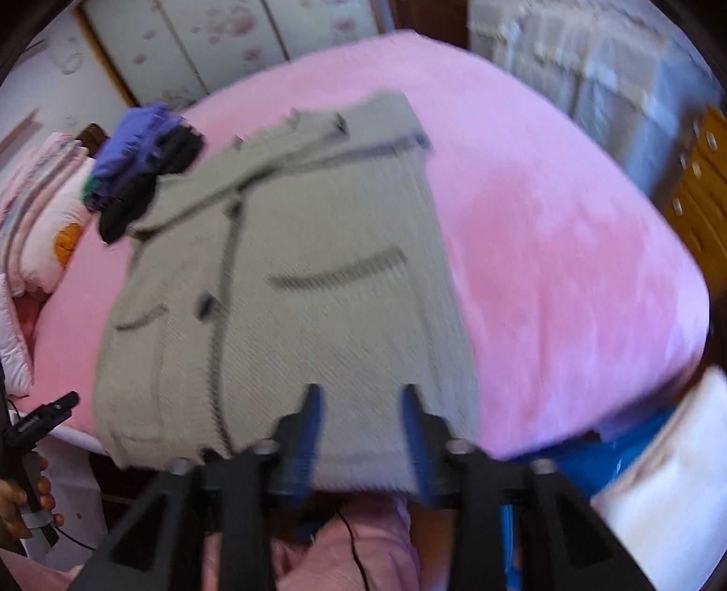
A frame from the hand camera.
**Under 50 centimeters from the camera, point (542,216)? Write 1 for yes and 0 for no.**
1

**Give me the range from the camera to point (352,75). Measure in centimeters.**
Around 62.9 centimeters.

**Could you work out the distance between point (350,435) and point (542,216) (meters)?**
It comes to 0.279 meters.

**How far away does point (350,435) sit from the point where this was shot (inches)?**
Roughly 8.0 inches.

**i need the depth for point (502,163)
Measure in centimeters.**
Roughly 30.4 centimeters from the viewpoint.

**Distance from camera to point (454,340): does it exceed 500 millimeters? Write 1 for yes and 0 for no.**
0

